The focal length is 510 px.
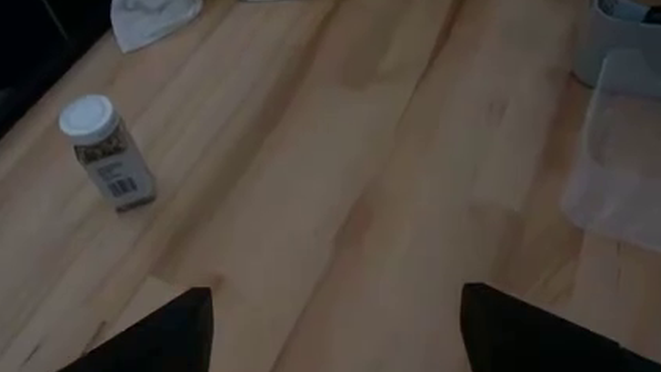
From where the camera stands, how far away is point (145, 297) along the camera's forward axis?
1.366 feet

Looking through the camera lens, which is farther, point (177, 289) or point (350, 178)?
point (350, 178)

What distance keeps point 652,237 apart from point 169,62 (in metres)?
0.513

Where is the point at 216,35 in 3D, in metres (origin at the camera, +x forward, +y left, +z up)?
(0.613, 0.138, 0.180)

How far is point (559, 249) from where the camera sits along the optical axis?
431 mm

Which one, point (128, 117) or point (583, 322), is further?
point (128, 117)

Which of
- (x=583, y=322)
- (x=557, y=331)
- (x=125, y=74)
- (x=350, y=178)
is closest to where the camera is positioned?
(x=557, y=331)

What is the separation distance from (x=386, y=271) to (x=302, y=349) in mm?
94

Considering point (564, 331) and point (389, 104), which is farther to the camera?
point (389, 104)

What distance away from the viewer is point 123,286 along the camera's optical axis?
16.66 inches

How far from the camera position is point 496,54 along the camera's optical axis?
571mm

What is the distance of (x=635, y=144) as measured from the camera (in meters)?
0.491

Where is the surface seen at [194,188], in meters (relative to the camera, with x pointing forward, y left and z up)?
(0.482, 0.131, -0.002)

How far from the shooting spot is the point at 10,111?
1.779 ft

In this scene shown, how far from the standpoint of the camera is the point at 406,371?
1.235 ft

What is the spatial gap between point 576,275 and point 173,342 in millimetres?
409

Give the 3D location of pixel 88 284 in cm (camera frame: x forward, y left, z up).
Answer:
(42.5, 21.1, -8.6)

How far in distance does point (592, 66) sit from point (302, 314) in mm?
368

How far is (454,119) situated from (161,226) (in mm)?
302

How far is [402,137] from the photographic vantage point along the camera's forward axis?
0.508 metres

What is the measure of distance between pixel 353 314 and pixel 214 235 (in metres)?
0.143

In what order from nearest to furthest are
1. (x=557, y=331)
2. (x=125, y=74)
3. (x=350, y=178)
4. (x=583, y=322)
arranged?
(x=557, y=331)
(x=583, y=322)
(x=350, y=178)
(x=125, y=74)

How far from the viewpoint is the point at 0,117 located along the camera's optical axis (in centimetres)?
53.5
